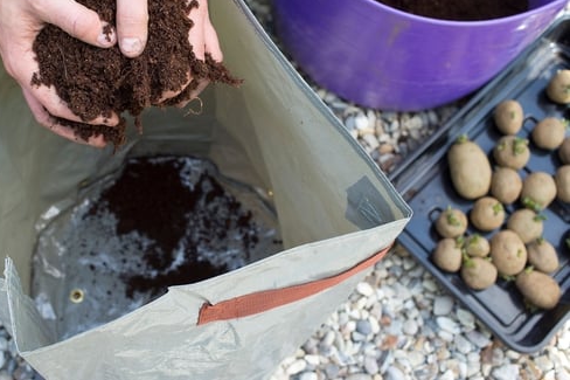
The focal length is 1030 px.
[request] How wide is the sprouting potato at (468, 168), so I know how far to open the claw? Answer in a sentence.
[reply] I'd say 4 cm.
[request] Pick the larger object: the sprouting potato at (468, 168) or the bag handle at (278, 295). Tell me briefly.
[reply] The bag handle, at its longest.
